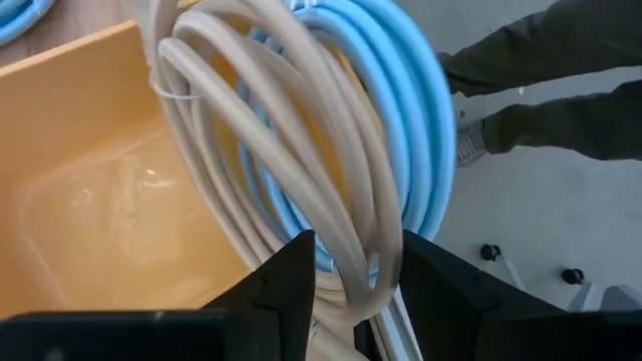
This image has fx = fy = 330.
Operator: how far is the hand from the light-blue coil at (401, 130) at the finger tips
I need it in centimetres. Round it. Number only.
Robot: 4
